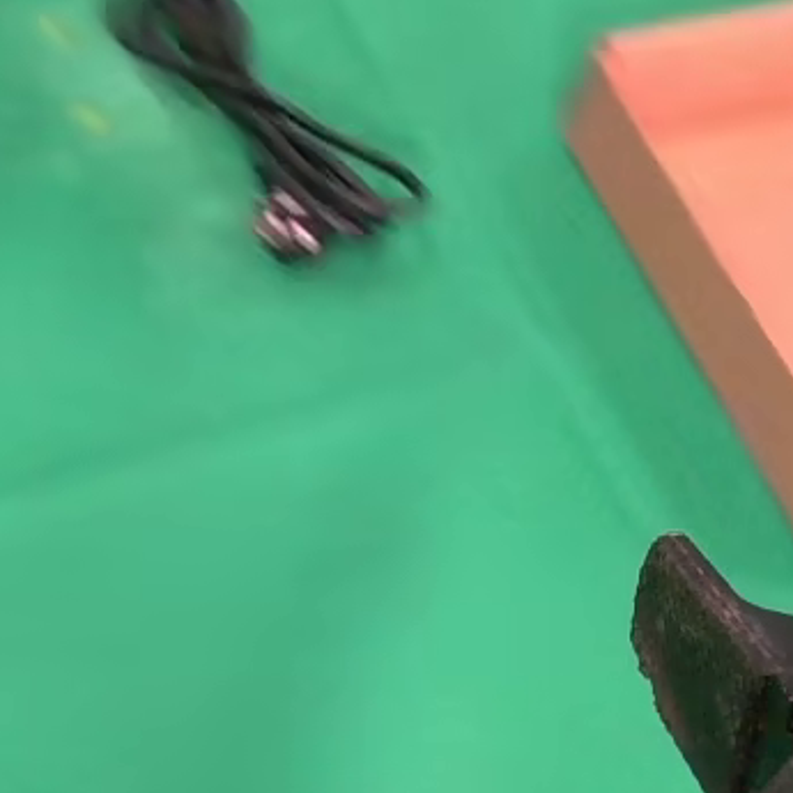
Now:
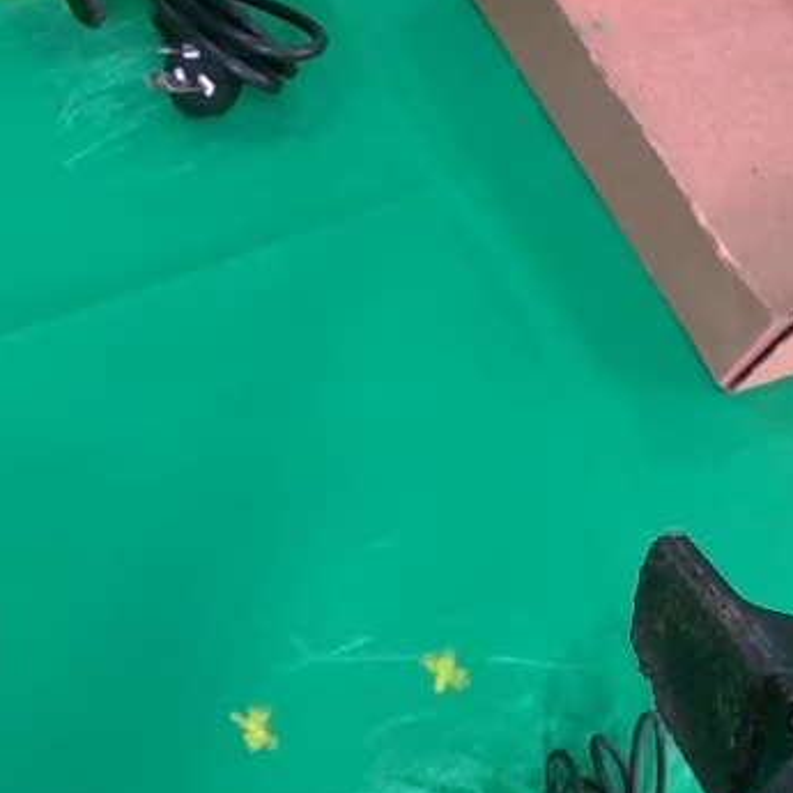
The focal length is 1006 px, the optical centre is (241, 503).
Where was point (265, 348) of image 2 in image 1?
[346, 512]
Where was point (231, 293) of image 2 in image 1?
[313, 451]
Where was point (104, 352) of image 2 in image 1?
[179, 507]
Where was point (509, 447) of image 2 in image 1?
[597, 636]
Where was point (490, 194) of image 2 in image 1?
[586, 361]
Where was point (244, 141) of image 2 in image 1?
[336, 292]
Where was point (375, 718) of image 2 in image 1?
out of view
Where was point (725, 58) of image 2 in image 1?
out of view
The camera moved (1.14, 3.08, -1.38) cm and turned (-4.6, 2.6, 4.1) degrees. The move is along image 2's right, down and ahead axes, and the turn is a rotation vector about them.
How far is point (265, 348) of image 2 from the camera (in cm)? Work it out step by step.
In image 1: (346, 512)
Lens distortion: small
Without the rotation = (346, 512) rotated by (4.6, -2.6, -4.1) degrees = (298, 425)
Disparity in y = 425 − 348 = 77 px
Pixels from centre = 425 − 503 = -78 px
Depth = (focal length × move down − pixels from centre × move ahead) / disparity = (1006 × 3.08 − (-78) × (-1.38)) / 77 = (3098.48 − 107.64) / 77 = 2990.84 / 77 = 38.8 cm
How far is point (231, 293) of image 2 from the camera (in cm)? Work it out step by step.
In image 1: (313, 451)
Lens distortion: small
Without the rotation = (313, 451) rotated by (4.6, -2.6, -4.1) degrees = (261, 366)
Disparity in y = 366 − 293 = 73 px
Pixels from centre = 366 − 503 = -137 px
Depth = (focal length × move down − pixels from centre × move ahead) / disparity = (1006 × 3.08 − (-137) × (-1.38)) / 73 = (3098.48 − 189.06) / 73 = 2909.42 / 73 = 39.9 cm
